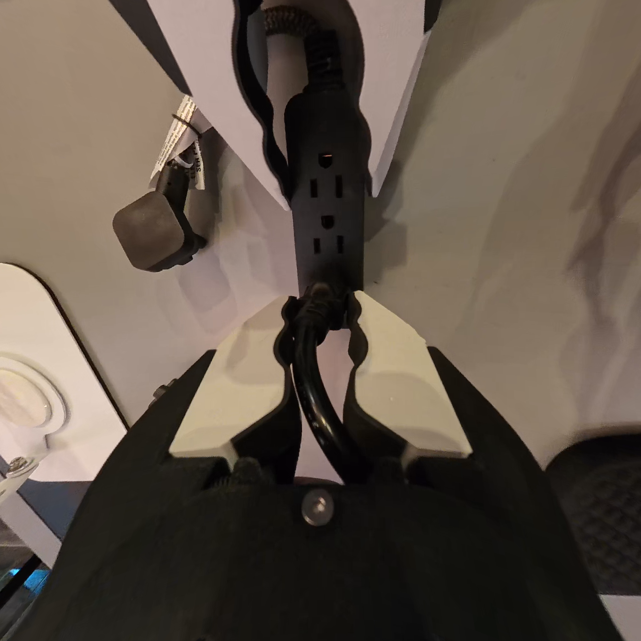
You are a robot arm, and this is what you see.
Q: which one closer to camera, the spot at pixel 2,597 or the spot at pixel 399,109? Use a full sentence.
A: Comparing the spot at pixel 2,597 with the spot at pixel 399,109, the nearer to the camera is the spot at pixel 399,109.
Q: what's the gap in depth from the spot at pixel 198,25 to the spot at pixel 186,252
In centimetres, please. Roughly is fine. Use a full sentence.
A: Relative to the camera, the spot at pixel 186,252 is deeper than the spot at pixel 198,25 by 6cm.
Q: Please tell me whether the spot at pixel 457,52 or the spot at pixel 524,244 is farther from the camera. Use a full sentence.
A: Between the spot at pixel 457,52 and the spot at pixel 524,244, the greater distance from the camera belongs to the spot at pixel 524,244.
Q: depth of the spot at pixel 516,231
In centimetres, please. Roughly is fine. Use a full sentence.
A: From the viewpoint of this photo, the spot at pixel 516,231 is 16cm away.
